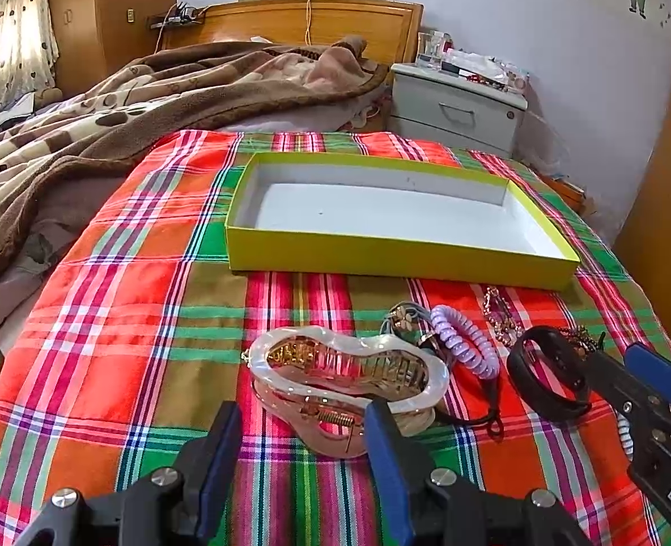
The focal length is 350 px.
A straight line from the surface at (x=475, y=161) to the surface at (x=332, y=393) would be 18 in long.
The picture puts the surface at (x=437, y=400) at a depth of 5 in.
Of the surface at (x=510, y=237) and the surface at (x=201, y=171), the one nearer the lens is the surface at (x=510, y=237).
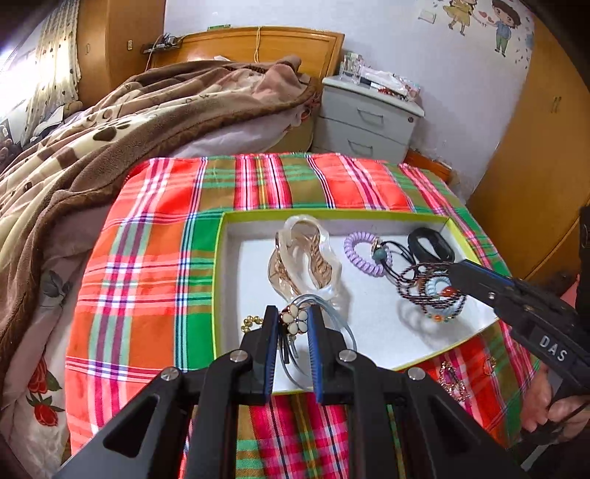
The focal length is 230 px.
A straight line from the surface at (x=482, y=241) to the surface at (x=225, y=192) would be 16 in long.
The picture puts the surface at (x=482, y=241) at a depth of 11 in.
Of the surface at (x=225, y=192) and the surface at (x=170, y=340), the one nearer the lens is the surface at (x=170, y=340).
